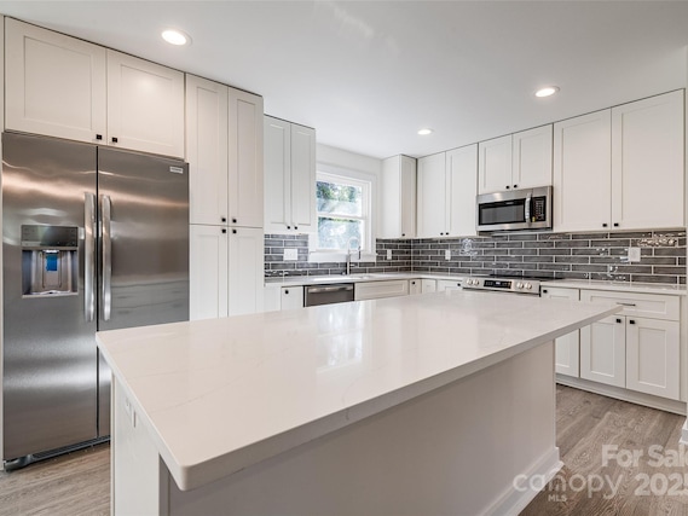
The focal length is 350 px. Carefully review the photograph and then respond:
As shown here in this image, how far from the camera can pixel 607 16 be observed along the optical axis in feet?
6.01

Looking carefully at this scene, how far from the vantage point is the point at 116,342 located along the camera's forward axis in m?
1.00

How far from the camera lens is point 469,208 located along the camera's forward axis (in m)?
4.03

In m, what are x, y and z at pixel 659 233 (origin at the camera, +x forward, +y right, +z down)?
(2.99, 2.69, -0.21)

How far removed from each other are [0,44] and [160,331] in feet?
6.29

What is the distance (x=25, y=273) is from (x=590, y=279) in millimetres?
4308

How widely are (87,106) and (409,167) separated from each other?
344cm

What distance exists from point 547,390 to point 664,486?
75 cm

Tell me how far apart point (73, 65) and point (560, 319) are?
2.82 m

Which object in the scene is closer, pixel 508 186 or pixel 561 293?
pixel 561 293

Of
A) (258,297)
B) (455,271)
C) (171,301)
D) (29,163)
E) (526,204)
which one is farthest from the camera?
(455,271)

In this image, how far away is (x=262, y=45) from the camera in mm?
2074

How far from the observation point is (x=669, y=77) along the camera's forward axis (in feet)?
8.09

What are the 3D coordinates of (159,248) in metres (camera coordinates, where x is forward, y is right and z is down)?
(2.21, -1.19, -0.06)

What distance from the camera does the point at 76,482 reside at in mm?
1758

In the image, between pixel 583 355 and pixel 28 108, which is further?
pixel 583 355

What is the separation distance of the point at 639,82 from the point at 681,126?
18.7 inches

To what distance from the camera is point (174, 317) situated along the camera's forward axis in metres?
2.28

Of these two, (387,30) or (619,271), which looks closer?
(387,30)

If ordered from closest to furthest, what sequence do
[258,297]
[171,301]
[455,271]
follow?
[171,301] < [258,297] < [455,271]

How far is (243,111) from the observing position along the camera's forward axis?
2683 millimetres

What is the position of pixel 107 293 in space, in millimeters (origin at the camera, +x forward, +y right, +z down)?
(2014, -1390, 205)

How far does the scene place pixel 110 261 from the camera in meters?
2.03
